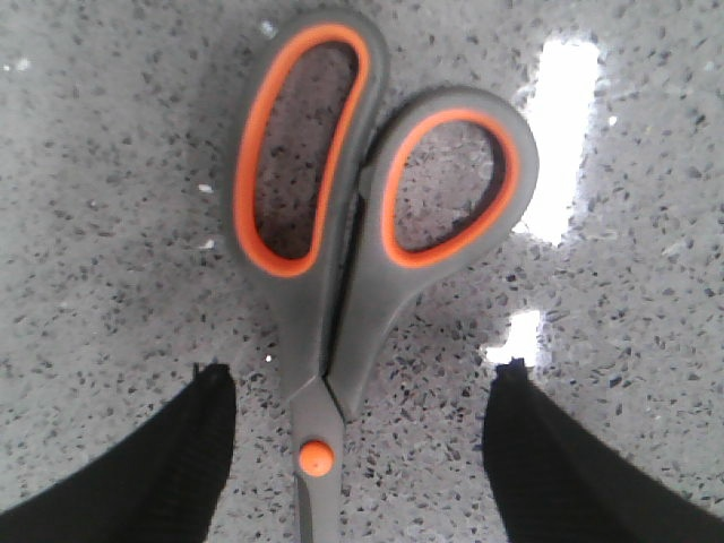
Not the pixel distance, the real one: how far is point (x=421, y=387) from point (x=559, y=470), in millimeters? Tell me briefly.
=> The segment joining point (x=421, y=387) and point (x=559, y=470) has a length of 83 millimeters.
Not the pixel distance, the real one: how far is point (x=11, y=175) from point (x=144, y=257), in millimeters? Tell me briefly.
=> The segment joining point (x=11, y=175) and point (x=144, y=257) has a length of 43 millimeters.
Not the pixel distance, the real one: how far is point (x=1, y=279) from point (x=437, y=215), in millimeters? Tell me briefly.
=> The segment joining point (x=1, y=279) and point (x=437, y=215) has a length of 129 millimeters.
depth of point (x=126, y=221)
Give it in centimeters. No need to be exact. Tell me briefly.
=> The distance from the camera to point (x=126, y=221) is 16 centimeters.
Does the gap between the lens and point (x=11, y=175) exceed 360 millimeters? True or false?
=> False
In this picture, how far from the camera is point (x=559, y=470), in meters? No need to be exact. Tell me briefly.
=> The distance between the lens and point (x=559, y=470) is 0.08 meters.
